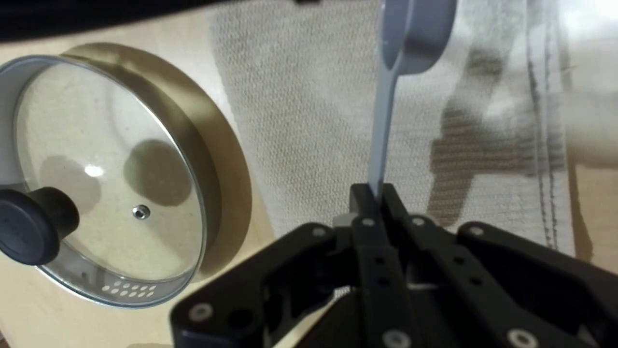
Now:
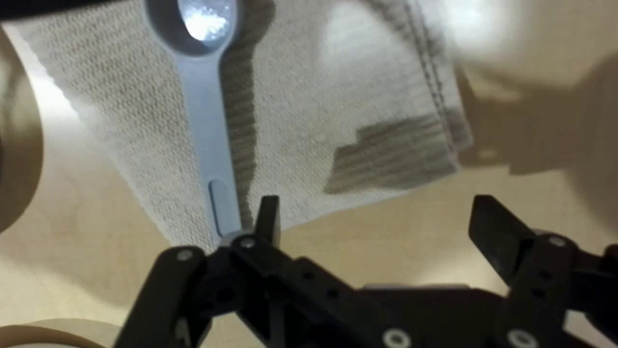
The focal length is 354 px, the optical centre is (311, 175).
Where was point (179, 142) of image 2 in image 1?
hidden
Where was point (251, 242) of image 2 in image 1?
on the gripper
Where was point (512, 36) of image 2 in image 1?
out of view
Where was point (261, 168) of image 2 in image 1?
hidden
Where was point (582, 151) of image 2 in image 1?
out of view
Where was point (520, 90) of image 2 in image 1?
out of view
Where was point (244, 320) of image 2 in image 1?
on the gripper
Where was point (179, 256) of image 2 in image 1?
on the gripper
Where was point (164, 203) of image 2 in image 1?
hidden
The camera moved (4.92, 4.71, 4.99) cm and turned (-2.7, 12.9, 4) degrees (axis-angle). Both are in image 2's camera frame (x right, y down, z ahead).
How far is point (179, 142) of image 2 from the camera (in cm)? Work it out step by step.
Match in image 1: hidden, so can't triangulate
Estimated depth ≈ 19.2 cm
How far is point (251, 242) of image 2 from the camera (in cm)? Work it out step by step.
Match in image 1: it moves with the camera, so can't triangulate
Estimated depth ≈ 11.5 cm
